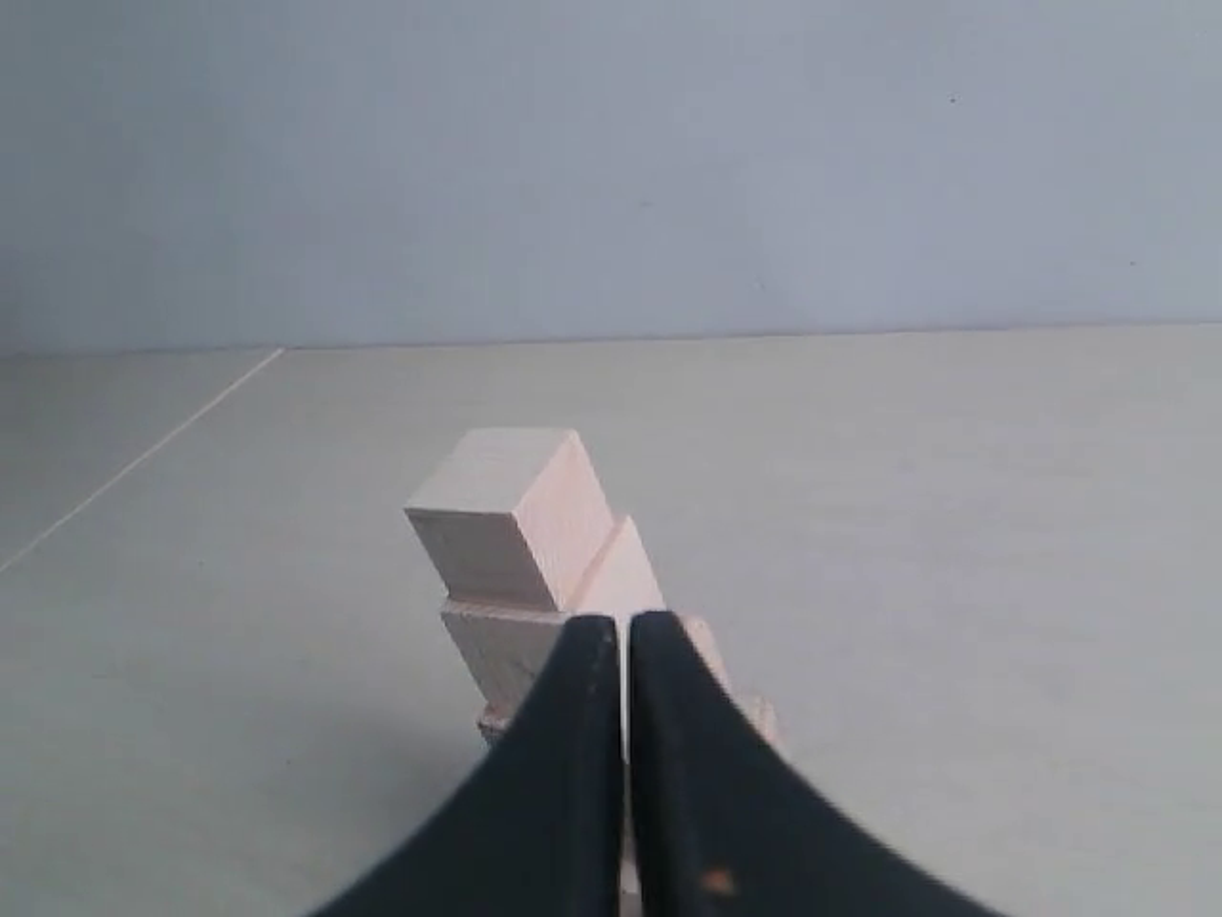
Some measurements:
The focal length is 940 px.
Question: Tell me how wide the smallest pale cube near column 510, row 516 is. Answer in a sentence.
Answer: The smallest pale cube near column 510, row 516 measures 53 mm across.

